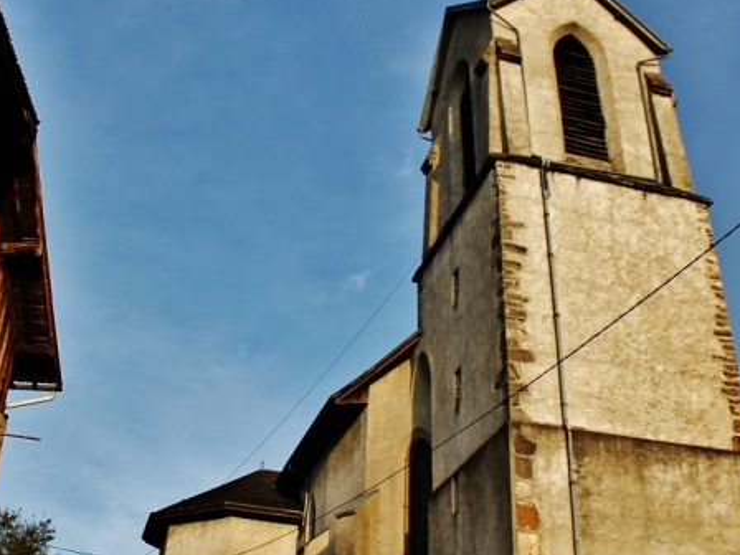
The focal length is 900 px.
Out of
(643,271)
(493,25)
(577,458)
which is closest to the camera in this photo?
(577,458)

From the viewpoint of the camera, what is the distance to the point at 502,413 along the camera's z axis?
1214 cm

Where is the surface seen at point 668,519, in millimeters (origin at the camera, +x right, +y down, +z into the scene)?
(3787, 3079, 11583)

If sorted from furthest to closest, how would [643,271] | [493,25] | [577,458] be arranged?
[493,25], [643,271], [577,458]

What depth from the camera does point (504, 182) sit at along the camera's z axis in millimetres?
14302

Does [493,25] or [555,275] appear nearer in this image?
[555,275]

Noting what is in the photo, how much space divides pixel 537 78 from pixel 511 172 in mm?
2820

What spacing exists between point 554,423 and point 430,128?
9.22m

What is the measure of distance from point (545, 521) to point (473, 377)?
295 cm

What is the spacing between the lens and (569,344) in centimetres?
1286

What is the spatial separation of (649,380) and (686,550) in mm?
2450

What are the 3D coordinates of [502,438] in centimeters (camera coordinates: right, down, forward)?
(174, 211, 1180)

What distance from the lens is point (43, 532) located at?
1936cm

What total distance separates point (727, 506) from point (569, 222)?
473cm

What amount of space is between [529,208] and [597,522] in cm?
504

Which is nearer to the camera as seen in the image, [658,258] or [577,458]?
[577,458]

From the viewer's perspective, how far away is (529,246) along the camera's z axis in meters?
13.7

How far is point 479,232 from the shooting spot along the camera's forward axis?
47.8 feet

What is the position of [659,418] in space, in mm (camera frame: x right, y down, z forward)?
(4013, 1959, 12623)

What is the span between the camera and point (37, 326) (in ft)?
45.1

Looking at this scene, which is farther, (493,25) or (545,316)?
(493,25)

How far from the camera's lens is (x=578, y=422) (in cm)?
1215

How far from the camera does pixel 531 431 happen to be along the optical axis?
38.4ft
